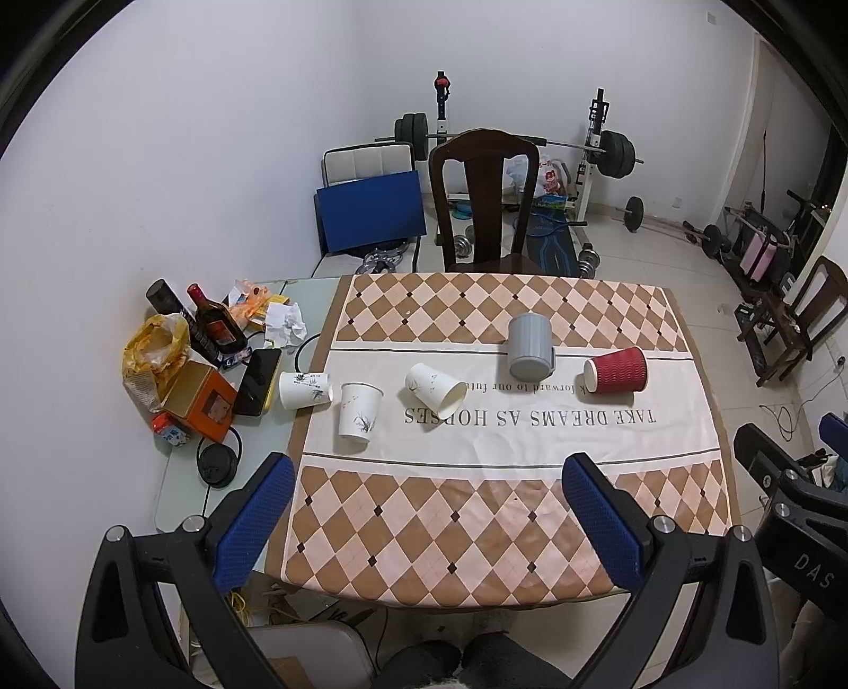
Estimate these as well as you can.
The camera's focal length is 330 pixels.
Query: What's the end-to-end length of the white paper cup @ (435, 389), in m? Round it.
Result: About 0.11 meters
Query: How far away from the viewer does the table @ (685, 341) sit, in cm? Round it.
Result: About 65 centimeters
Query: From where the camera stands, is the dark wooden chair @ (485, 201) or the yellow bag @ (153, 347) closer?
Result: The yellow bag
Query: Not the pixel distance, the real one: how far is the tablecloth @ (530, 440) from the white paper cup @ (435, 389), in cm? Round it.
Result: About 19 centimeters
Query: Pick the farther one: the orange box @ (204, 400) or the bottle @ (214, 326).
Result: The bottle
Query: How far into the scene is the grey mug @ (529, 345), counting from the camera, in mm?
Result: About 575 millimeters
